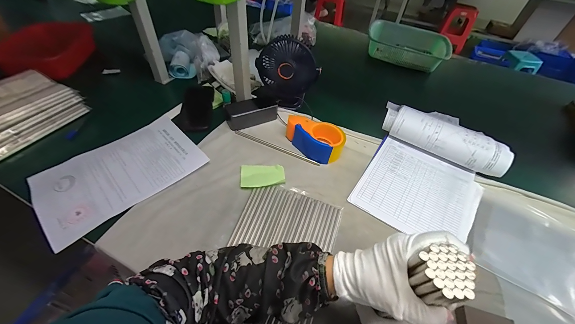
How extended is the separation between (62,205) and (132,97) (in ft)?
1.26

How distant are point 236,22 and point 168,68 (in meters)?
0.39

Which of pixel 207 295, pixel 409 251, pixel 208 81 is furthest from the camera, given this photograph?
pixel 208 81

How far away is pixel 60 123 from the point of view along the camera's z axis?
2.027ft

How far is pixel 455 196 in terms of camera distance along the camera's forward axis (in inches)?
20.66

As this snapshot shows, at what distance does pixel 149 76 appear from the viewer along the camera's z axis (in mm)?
771

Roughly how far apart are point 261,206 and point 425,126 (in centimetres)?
43.0

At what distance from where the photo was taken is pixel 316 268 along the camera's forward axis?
0.842 ft

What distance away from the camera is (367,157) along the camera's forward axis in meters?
0.59

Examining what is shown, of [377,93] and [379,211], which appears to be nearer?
[379,211]

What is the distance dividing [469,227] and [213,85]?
0.77 m

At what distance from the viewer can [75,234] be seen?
42.7 centimetres

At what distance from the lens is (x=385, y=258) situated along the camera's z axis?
233mm

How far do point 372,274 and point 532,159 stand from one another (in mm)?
872

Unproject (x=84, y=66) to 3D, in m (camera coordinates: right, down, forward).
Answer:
(-0.665, -0.314, 0.804)

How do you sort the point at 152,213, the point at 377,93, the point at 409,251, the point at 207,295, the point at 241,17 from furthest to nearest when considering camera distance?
the point at 377,93 → the point at 241,17 → the point at 152,213 → the point at 207,295 → the point at 409,251

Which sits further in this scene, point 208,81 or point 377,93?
point 377,93

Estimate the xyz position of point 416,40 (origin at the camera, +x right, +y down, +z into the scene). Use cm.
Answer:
(55.9, -52.6, 106.4)

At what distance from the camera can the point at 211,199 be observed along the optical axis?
0.49 metres

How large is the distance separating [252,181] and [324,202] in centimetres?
15.4

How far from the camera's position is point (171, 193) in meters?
0.49

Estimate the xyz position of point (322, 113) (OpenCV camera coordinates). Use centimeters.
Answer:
(16.7, -23.1, 116.0)
